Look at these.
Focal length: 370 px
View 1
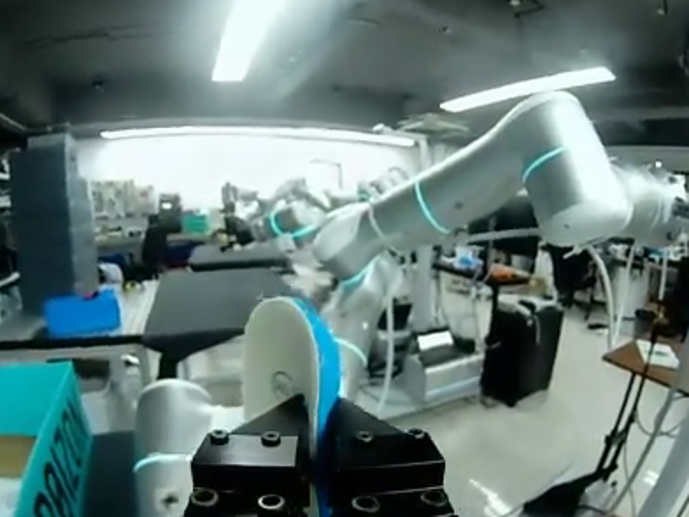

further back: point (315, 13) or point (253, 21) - point (315, 13)
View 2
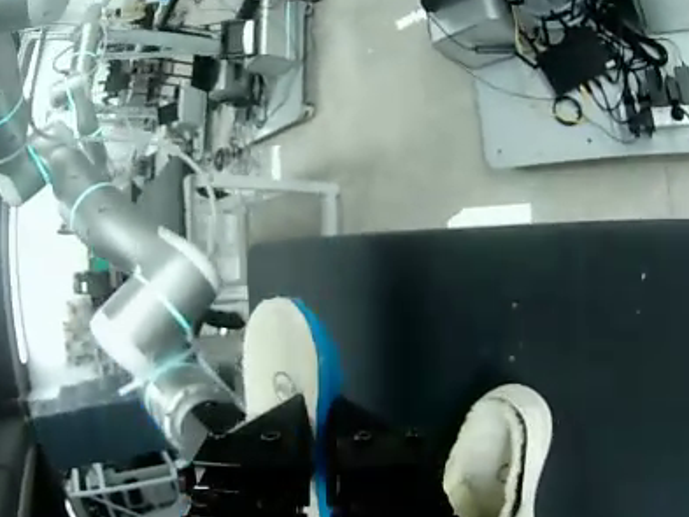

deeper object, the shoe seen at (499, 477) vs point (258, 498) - the shoe seen at (499, 477)
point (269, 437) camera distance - 8 cm
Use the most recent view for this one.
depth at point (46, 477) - 280 cm
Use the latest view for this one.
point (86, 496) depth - 249 cm
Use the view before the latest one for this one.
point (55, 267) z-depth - 136 cm
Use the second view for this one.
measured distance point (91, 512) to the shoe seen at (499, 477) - 429 cm
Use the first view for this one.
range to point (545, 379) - 208 cm
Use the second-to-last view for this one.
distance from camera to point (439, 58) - 350 cm
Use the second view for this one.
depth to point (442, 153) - 121 cm
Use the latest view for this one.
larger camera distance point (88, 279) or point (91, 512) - point (88, 279)
